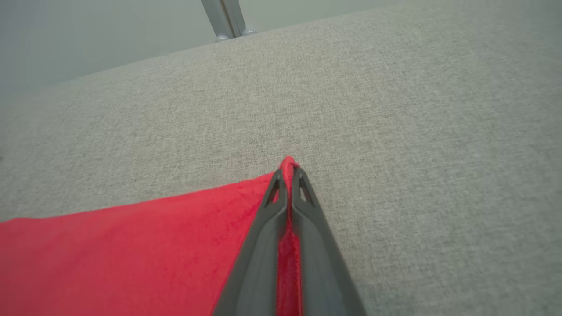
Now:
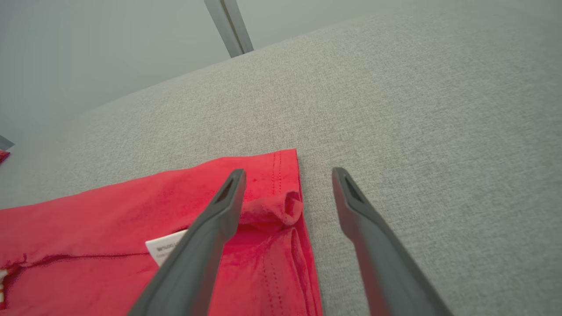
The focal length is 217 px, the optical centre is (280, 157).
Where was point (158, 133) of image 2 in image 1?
[69, 206]
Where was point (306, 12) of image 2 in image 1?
out of view
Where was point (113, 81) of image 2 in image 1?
[55, 49]
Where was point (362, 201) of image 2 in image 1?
on the gripper
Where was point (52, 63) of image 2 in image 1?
out of view
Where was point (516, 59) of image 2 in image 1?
out of view
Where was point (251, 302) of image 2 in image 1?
out of view
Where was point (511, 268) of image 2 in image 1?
out of view
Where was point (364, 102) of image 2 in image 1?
[469, 229]
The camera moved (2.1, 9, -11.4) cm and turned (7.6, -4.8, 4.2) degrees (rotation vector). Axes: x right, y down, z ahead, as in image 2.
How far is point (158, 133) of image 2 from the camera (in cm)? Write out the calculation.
Same point in image 1: (69, 206)
Lens distortion: too large to triangulate
Depth by eye: about 25.7 cm
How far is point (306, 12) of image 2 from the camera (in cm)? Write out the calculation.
Same point in image 1: out of view, so can't triangulate
Depth by eye: about 59.3 cm
